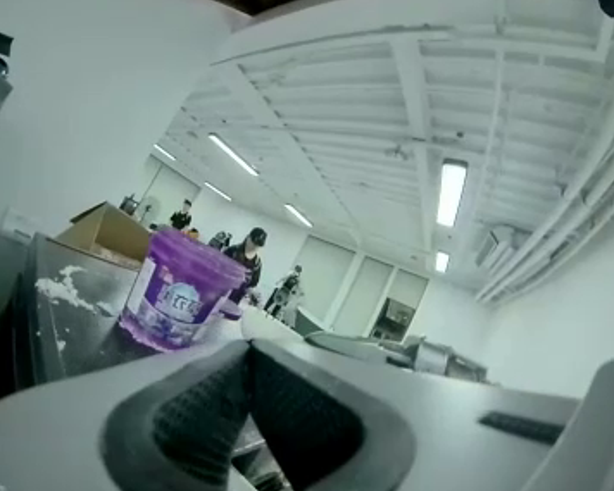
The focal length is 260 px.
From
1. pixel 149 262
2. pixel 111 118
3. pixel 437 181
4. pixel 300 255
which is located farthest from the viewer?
pixel 300 255

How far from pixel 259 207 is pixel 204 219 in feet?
4.061

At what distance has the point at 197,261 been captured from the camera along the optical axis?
1.090 feet

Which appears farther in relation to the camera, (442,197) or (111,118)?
(442,197)

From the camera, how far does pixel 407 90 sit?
1568 mm

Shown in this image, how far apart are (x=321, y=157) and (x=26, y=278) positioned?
3.461 m

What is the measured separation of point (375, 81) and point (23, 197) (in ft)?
8.026

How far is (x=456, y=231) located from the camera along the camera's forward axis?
11.597ft

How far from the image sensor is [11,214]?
61.3cm

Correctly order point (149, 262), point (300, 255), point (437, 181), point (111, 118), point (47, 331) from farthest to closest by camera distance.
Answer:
point (300, 255) → point (437, 181) → point (111, 118) → point (149, 262) → point (47, 331)

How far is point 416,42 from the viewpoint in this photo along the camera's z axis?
4.258 ft

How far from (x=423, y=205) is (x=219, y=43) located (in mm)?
2742

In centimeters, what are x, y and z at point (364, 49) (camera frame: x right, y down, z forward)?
(47.5, -137.3, 158.1)

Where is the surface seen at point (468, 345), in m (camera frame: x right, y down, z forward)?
(3.179, 1.959, 4.812)

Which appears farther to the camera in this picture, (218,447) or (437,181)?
(437,181)

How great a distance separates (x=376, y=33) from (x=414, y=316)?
16.888 feet

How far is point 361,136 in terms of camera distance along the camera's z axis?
2590 mm

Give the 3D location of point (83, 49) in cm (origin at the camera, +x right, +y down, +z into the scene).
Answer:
(-102.1, -93.9, 73.2)

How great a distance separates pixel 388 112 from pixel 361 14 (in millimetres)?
1135

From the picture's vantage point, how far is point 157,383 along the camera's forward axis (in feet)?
0.226

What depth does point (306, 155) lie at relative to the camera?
3.496m

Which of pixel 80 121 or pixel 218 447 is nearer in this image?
pixel 218 447

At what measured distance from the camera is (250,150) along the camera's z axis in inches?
157.09
